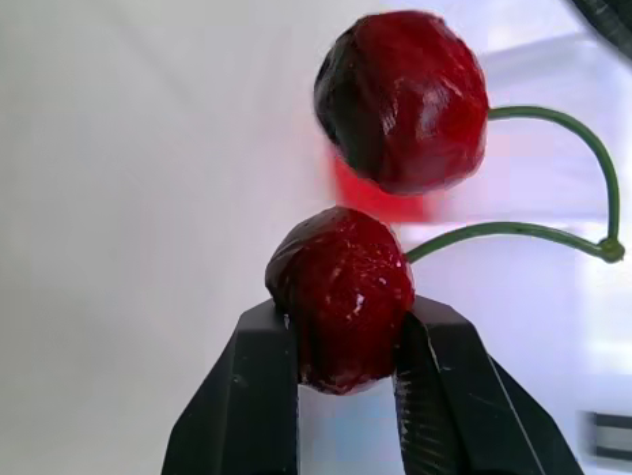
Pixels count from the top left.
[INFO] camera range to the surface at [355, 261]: 0.084 meters
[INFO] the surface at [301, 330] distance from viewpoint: 0.084 meters
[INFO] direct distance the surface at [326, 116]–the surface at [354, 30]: 0.015 meters
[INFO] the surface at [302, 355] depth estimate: 0.085 meters
